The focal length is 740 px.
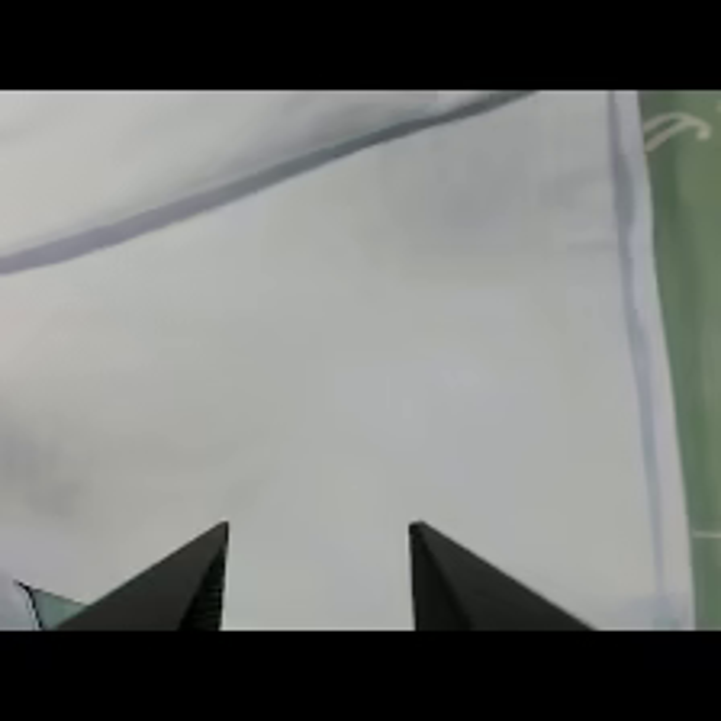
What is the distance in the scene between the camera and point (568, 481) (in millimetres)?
247

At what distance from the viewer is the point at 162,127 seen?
1.018 feet

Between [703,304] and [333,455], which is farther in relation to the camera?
[333,455]

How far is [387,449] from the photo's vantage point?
0.29 m

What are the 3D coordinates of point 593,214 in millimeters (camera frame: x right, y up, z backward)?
(83, 55, -217)

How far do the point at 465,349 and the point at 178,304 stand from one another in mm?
141

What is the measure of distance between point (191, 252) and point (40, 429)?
0.16 metres

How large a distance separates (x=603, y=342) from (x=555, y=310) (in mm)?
18

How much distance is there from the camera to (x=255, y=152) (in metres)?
0.28

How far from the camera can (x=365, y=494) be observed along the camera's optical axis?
30.2cm

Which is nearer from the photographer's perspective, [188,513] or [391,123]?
[391,123]

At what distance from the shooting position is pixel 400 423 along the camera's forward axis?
0.28 m

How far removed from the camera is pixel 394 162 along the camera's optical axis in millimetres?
251

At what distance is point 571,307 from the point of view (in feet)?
0.75

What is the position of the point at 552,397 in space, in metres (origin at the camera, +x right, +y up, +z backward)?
(0.078, 0.001, -0.241)

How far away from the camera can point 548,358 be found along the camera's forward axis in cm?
23.8

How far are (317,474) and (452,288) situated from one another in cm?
10.5

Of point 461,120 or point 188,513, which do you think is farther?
point 188,513

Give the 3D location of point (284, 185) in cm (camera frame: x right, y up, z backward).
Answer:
(-1.1, 8.2, -28.1)

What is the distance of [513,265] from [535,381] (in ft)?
0.13

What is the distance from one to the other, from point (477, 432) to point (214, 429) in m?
0.13
